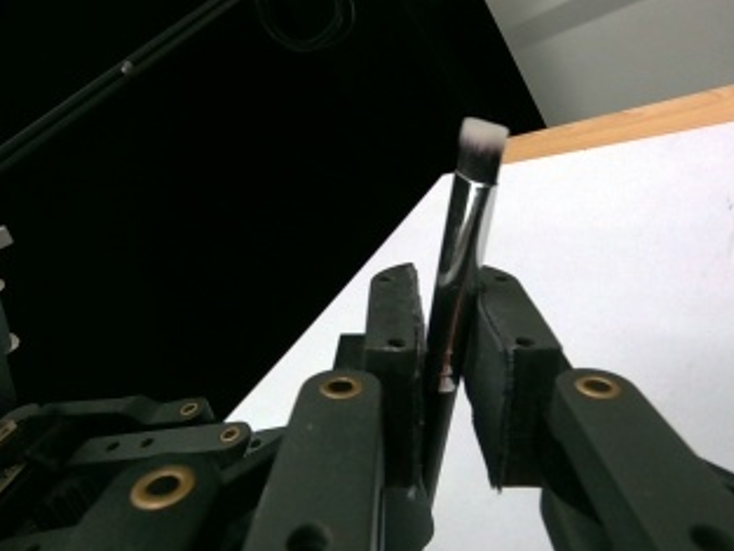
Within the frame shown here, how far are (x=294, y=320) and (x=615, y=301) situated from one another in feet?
3.772

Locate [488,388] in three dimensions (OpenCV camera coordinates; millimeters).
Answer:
(20, 18, 80)

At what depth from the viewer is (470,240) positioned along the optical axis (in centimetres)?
8.0

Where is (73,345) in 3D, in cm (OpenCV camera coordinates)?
(-61.3, 14.8, 110.5)

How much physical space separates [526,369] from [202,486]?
0.148 feet

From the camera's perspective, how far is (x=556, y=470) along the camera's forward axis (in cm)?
6.9

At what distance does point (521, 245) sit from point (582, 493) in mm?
369

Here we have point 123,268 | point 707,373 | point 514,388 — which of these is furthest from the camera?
point 123,268

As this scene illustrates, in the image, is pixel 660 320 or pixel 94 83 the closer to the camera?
pixel 660 320

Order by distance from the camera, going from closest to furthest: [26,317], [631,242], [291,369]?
[631,242]
[291,369]
[26,317]

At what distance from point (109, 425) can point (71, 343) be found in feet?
3.642

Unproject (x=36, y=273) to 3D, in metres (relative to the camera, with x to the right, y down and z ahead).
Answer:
(-0.659, -0.004, 1.056)

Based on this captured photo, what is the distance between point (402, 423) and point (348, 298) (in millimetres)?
465

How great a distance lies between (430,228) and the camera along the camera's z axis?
541mm

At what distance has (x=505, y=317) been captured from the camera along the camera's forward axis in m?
0.081

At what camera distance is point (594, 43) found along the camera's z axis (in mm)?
1430

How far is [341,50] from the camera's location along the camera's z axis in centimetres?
145.7

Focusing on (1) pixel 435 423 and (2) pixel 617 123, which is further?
(2) pixel 617 123

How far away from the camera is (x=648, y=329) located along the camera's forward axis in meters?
0.271

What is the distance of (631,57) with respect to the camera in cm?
139.2

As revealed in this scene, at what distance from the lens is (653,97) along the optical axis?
1437 mm

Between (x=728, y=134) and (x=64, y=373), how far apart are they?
120.5 centimetres

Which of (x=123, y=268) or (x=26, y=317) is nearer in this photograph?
(x=26, y=317)
